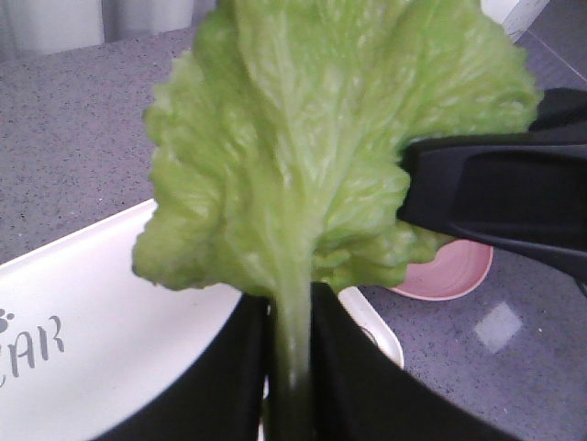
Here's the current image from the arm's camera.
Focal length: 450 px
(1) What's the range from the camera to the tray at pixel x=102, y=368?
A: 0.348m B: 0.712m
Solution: A
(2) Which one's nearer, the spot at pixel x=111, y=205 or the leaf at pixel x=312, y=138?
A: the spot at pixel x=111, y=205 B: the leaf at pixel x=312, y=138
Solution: B
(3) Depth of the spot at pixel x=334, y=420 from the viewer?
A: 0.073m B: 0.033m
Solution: A
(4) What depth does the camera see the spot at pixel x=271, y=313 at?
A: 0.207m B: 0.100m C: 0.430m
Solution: B
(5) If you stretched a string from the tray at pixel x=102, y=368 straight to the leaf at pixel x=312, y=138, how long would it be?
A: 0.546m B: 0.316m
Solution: B
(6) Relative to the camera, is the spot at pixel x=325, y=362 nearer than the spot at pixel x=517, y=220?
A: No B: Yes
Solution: B
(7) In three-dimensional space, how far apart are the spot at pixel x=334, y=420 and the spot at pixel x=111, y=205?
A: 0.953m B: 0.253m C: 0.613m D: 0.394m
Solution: D
